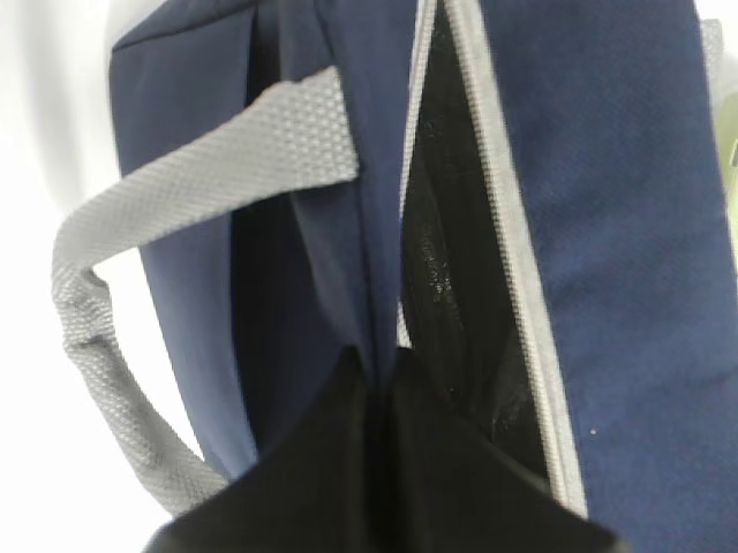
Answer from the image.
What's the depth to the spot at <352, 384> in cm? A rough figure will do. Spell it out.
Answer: ten centimetres
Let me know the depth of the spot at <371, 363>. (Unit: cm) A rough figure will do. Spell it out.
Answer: eleven centimetres
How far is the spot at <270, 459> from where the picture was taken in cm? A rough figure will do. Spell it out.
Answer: seven centimetres
